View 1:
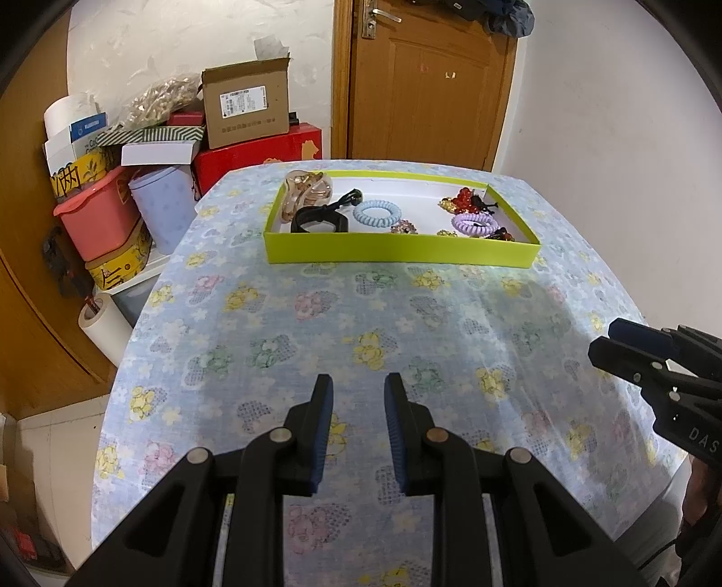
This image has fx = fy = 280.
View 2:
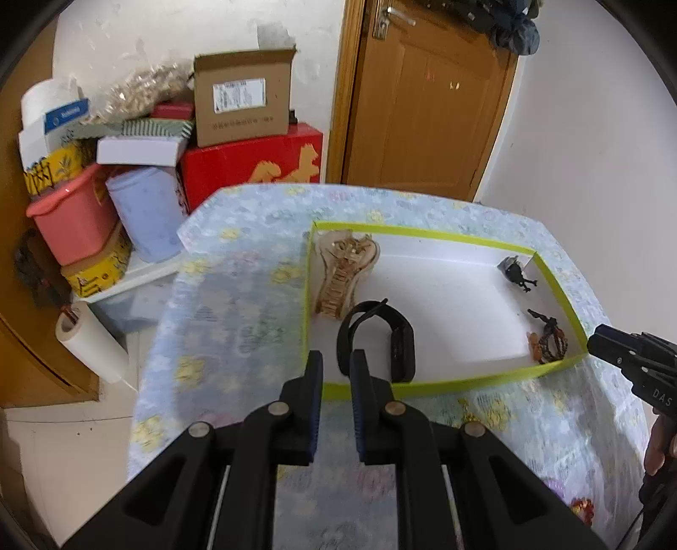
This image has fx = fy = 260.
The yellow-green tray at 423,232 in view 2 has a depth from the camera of 24.5 cm.
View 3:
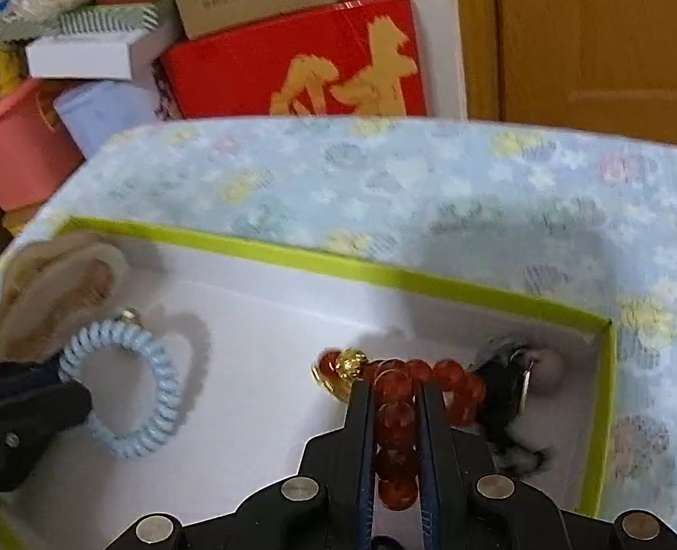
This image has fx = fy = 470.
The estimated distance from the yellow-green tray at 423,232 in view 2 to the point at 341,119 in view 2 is 72.9 cm.
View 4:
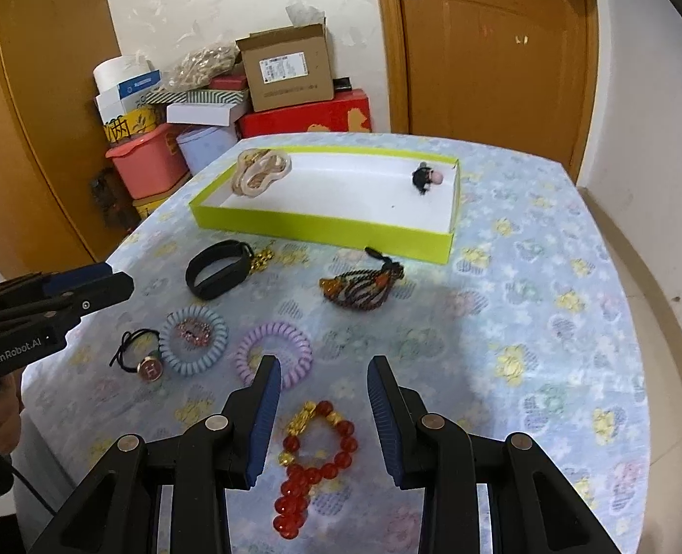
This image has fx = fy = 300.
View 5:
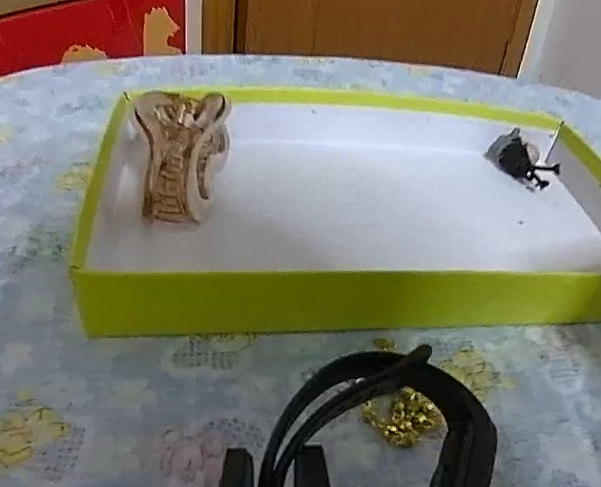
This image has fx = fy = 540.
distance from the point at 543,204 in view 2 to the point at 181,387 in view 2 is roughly 147.2 cm
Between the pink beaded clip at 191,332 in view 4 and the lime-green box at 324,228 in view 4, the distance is 14.1 cm.
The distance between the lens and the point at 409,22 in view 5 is 114.0 cm.
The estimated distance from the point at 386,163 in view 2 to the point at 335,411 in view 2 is 99.5 cm.
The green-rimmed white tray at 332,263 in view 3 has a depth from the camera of 17.0 cm.
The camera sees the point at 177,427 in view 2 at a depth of 12.9 cm.
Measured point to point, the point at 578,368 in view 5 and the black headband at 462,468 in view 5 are 12.1 cm apart.
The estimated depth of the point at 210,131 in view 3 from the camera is 33.8 cm.
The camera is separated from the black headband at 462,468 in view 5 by 11.2 cm.
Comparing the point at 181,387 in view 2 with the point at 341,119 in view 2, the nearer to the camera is the point at 181,387 in view 2.
